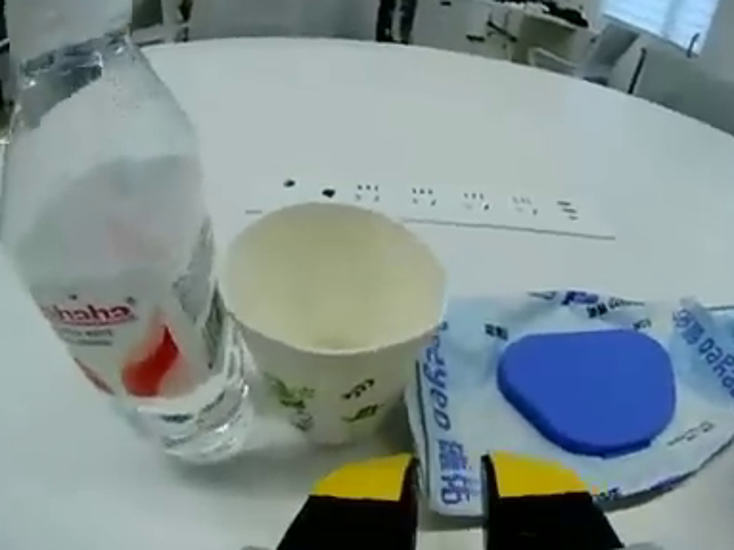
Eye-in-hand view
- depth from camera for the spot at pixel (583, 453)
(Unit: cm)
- That's 15.2cm.
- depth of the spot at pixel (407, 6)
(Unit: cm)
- Around 243.2cm.
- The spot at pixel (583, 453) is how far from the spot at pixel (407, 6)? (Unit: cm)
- Straight line: 302.9cm.
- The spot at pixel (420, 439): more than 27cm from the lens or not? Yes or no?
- No
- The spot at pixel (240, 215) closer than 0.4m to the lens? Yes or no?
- Yes
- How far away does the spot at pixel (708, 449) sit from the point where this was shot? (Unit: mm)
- About 139mm from the camera.
